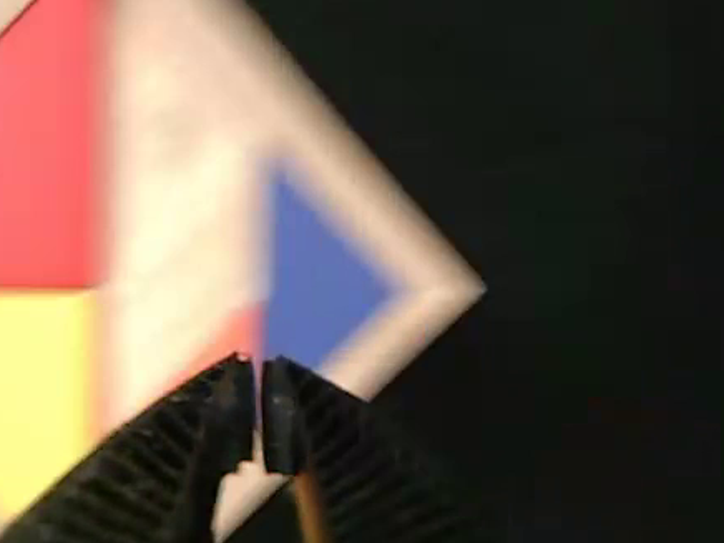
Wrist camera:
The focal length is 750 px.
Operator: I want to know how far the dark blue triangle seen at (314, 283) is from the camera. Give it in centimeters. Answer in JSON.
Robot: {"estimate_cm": 17.7}
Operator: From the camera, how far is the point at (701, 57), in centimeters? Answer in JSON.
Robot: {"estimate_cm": 19.3}
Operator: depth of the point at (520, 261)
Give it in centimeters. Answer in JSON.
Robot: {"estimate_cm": 19.1}
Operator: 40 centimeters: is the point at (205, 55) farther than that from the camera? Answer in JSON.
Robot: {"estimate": false}
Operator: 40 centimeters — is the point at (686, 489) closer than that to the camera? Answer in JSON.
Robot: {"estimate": true}
